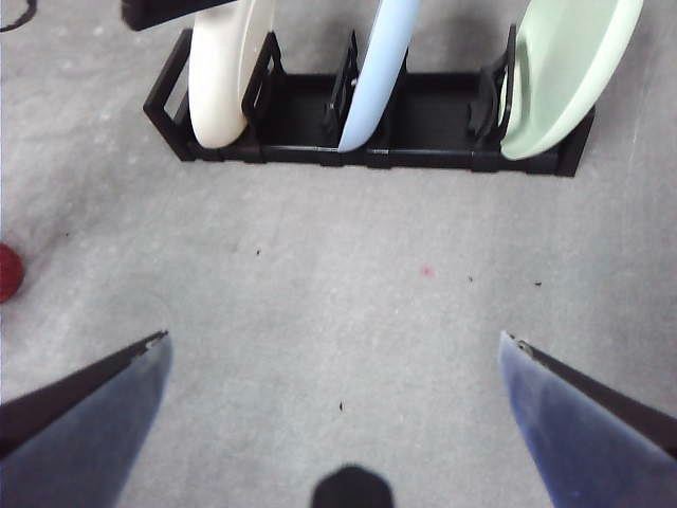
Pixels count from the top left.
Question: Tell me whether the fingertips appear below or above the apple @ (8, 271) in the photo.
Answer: below

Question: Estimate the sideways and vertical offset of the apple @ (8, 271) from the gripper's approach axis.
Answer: left 31.8 cm; down 10.8 cm

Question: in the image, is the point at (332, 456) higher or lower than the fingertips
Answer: lower

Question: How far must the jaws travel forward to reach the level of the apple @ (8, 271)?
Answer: 30.0 cm

